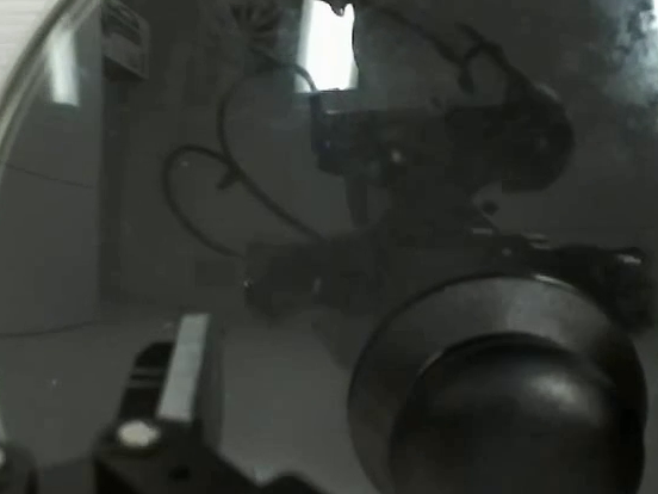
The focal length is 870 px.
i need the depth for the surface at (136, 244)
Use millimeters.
202 millimeters
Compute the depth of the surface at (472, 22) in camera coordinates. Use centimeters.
18.0 centimeters
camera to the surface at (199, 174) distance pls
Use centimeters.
19.5 centimeters
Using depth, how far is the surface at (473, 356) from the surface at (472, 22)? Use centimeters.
6.9 centimeters
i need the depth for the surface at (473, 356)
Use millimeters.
161 millimeters
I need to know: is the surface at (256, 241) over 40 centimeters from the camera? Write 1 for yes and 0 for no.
0
